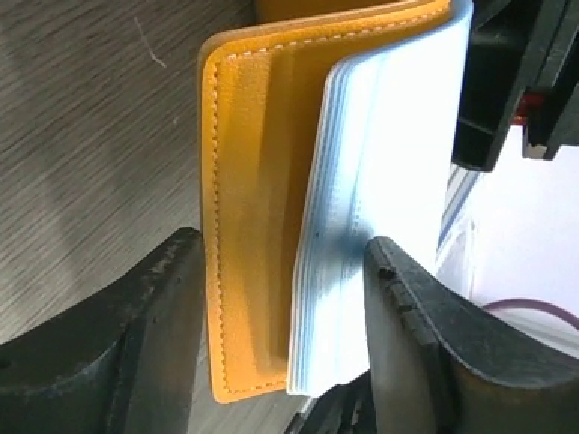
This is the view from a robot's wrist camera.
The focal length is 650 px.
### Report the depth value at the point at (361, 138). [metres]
The point at (361, 138) sits about 0.133 metres away.

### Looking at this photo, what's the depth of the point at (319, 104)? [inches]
The depth is 5.2 inches.

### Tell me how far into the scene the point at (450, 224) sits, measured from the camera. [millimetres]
Approximately 573 millimetres.

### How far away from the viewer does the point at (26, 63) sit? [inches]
It's roughly 5.8 inches from the lens.

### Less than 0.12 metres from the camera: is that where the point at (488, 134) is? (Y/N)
N

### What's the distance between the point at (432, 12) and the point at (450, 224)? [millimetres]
About 457 millimetres, straight-line.

